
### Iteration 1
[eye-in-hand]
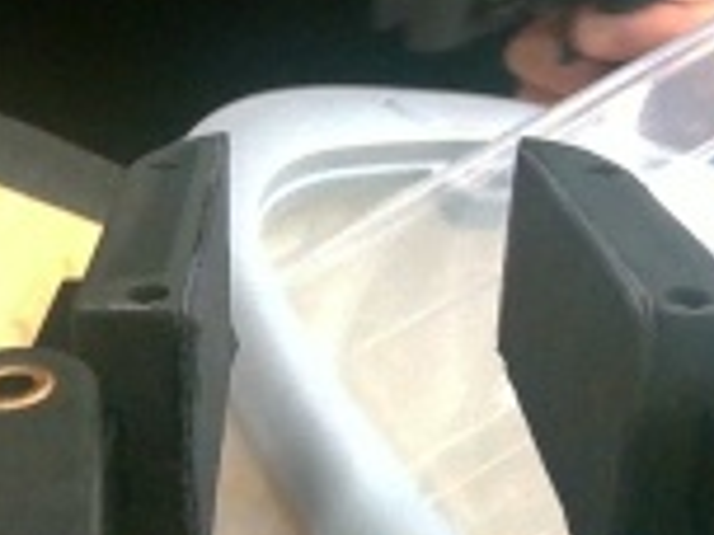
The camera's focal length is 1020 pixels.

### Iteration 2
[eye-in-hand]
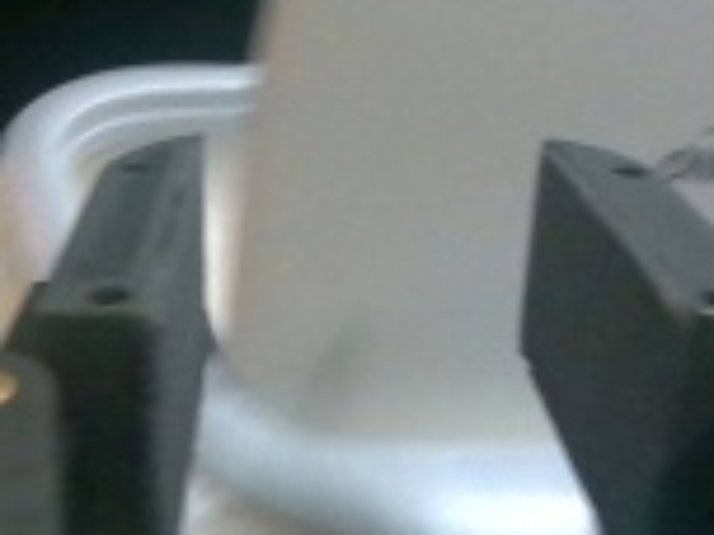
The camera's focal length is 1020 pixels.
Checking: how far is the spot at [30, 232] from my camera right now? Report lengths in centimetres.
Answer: Approx. 19.6 cm.
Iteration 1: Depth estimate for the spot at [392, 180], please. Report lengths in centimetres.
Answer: Approx. 23.0 cm.
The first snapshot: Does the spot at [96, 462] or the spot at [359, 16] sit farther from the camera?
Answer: The spot at [359, 16].
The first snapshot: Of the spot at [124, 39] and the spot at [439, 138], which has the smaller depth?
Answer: The spot at [439, 138].
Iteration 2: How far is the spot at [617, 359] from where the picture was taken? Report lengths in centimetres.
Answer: Approx. 8.7 cm.
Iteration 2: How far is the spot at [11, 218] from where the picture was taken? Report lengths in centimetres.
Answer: Approx. 20.5 cm.
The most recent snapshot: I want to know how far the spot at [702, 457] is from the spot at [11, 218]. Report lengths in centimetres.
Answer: Approx. 16.0 cm.
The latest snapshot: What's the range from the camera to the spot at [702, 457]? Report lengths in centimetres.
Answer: Approx. 8.0 cm.
